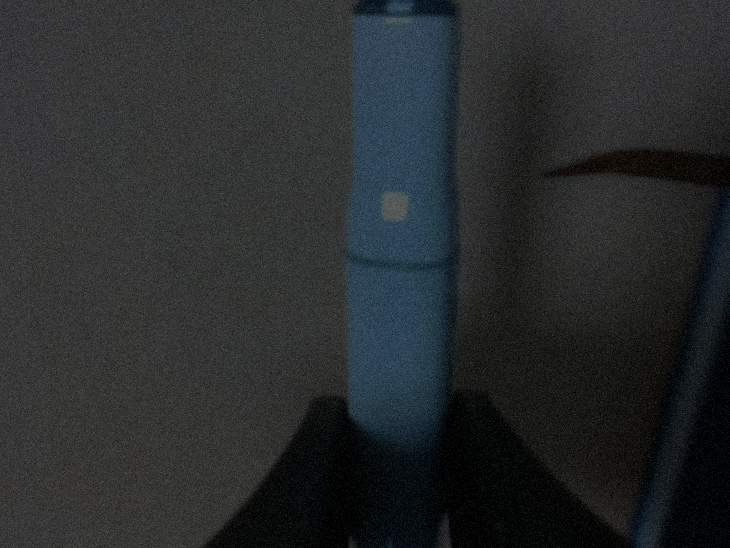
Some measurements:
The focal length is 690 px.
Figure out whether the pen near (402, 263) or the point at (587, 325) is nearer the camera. the pen near (402, 263)
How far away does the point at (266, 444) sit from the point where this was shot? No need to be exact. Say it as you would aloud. one hundred ninety-one millimetres
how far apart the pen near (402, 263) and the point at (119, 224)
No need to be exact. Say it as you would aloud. one hundred millimetres
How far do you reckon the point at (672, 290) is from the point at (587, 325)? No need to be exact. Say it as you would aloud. twenty-two millimetres
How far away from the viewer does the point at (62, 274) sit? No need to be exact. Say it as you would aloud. one hundred seventy-seven millimetres
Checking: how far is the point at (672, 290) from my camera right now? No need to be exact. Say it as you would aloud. one hundred seventy-five millimetres
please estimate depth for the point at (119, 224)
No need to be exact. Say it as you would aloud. one hundred seventy-three millimetres
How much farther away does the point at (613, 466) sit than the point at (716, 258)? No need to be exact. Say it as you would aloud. twenty-six millimetres
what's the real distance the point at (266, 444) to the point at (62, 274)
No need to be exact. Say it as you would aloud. seventy millimetres
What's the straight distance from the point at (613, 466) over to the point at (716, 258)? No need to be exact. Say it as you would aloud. sixty-four millimetres
